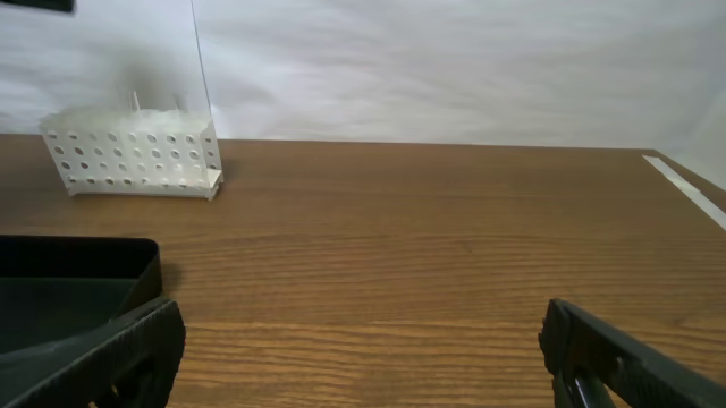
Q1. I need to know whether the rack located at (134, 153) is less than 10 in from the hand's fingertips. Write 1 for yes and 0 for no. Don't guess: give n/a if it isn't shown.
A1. 0

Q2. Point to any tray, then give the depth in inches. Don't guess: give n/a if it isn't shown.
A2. (68, 283), 13 in

